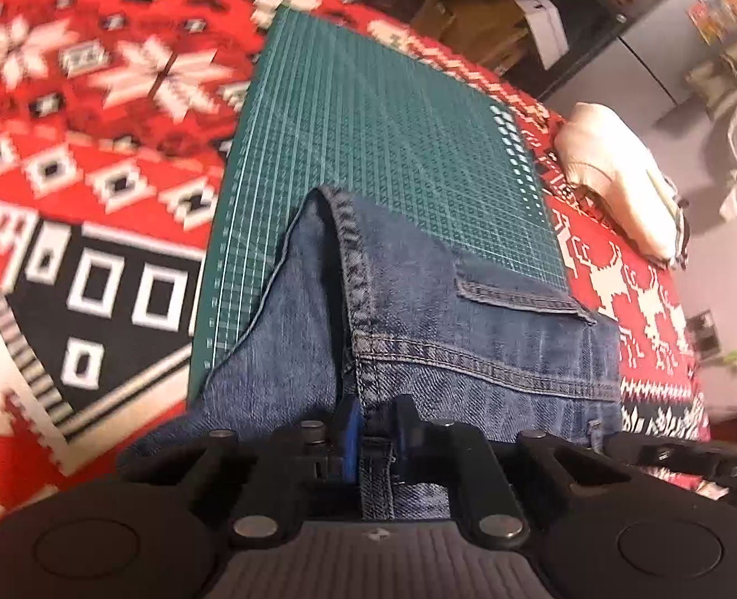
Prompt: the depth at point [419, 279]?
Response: Depth: 210 mm.

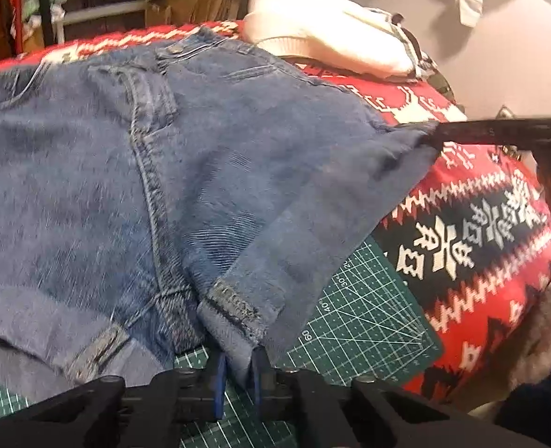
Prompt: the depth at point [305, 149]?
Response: Depth: 268 mm.

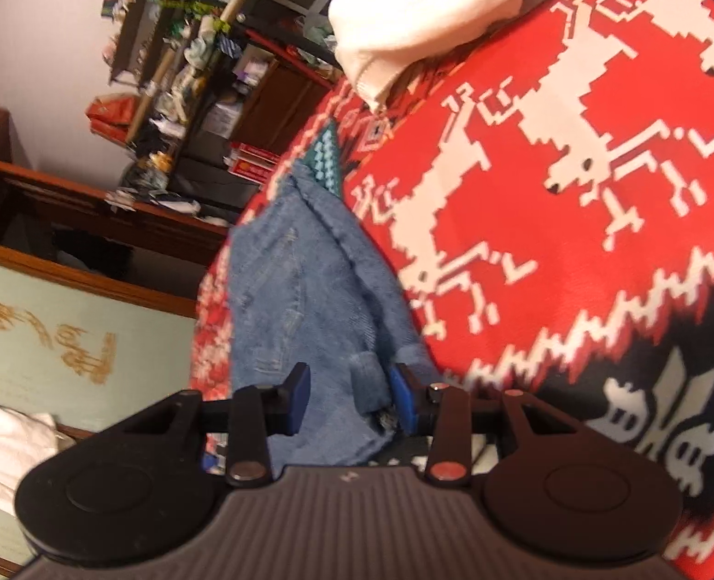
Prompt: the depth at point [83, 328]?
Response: Depth: 1214 mm.

